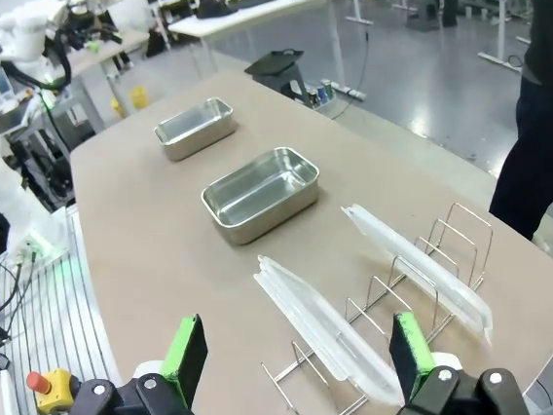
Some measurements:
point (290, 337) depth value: 433 mm
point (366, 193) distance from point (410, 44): 3363 mm
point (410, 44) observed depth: 3222 mm
